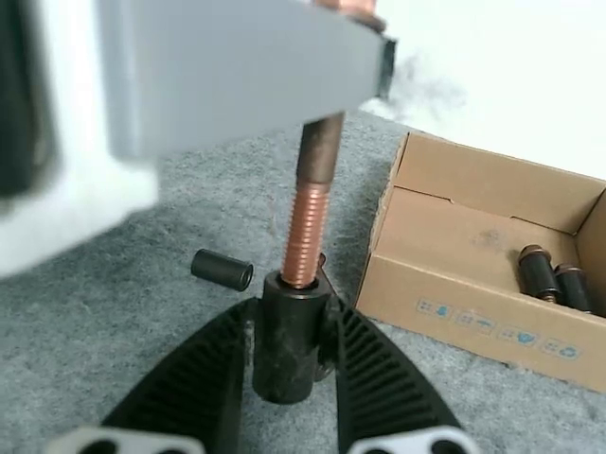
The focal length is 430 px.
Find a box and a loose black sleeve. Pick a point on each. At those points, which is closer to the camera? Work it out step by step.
Box: at (444, 285), depth ≈ 22.0 cm
Loose black sleeve: at (222, 269), depth ≈ 25.4 cm
Depths: 22.0 < 25.4
Closer: box
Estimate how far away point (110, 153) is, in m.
0.04
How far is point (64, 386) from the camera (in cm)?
20.4
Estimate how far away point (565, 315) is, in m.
0.21
